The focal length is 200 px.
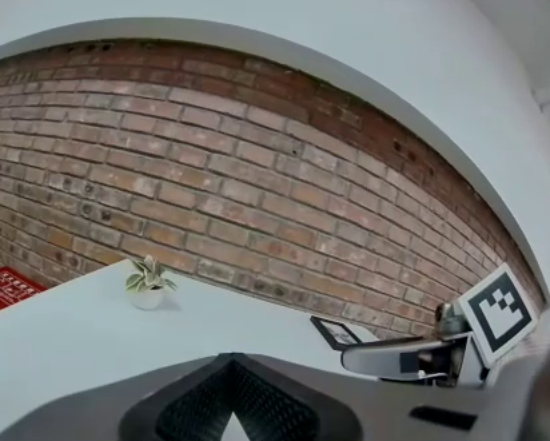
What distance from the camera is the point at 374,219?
64.7 centimetres

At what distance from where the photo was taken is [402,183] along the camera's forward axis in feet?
2.22

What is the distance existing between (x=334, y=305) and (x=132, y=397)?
65.3 centimetres

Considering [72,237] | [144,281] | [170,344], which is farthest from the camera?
[72,237]

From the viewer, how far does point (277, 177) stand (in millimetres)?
574

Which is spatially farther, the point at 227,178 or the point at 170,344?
the point at 227,178

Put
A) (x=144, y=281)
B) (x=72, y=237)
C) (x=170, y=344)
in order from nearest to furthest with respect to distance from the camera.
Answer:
(x=170, y=344), (x=144, y=281), (x=72, y=237)

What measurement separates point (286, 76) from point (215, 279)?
2.148 ft

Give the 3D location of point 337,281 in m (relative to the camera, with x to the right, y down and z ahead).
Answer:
(0.198, 0.184, 0.616)

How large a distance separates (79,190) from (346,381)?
0.73m

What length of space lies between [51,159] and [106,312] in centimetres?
61.6

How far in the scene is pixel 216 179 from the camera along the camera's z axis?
535 mm

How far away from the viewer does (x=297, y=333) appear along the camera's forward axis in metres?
0.42

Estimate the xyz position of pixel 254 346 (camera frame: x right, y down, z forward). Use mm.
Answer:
(-28, 216, 304)

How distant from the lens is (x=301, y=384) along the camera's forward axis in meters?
0.07

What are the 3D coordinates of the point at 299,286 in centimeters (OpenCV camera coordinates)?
(7.8, 19.4, 58.7)

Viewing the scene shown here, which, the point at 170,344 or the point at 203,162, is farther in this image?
the point at 203,162

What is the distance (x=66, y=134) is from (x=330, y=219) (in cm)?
88.9

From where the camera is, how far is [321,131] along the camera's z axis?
0.61m

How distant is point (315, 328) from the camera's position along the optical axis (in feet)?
1.58

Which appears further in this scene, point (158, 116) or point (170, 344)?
point (158, 116)

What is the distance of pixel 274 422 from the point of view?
0.197ft

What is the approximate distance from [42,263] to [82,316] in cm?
54.9
